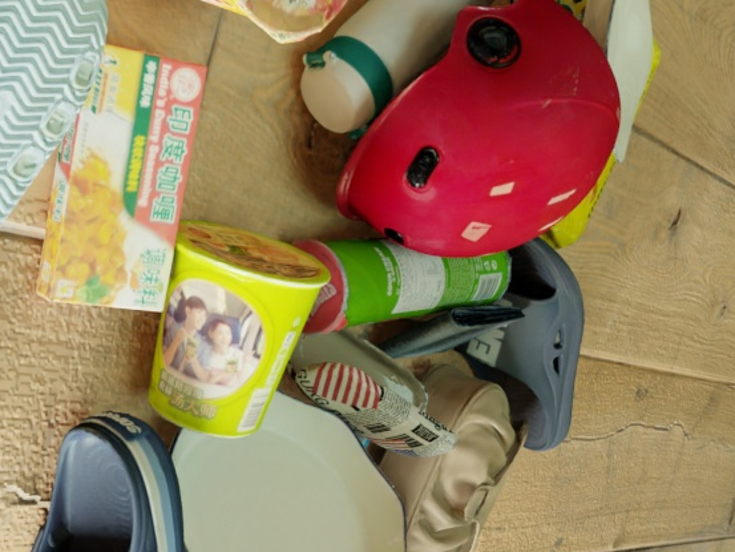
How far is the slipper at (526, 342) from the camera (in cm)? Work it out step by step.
Opposite edges: (551, 247), (524, 447)
Real size across the view ≈ 19.0 cm
Apparent size = √((551 - 524)² + (447 - 247)²) = 202 px
Focal length ≈ 1220 px
Depth = focal length · real size / apparent size = 1220 · 19.0 / 202 = 114.8 cm
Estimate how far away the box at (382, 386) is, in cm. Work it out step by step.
Opposite edges: (299, 340), (448, 452)
Real size across the view ≈ 15.0 cm
Apparent size = √((448 - 299)² + (452 - 340)²) = 186 px
Depth = focal length · real size / apparent size = 1220 · 15.0 / 186 = 98.4 cm
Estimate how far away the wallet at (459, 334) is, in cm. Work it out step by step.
Opposite edges: (383, 351), (517, 307)
Real size across the view ≈ 12.2 cm
Apparent size = √((517 - 383)² + (351 - 307)²) = 141 px
Depth = focal length · real size / apparent size = 1220 · 12.2 / 141 = 105.6 cm
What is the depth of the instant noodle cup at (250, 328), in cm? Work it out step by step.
Opposite edges: (258, 234), (209, 434)
Real size across the view ≈ 13.9 cm
Apparent size = √((258 - 209)² + (434 - 234)²) = 206 px
Depth = focal length · real size / apparent size = 1220 · 13.9 / 206 = 82.3 cm
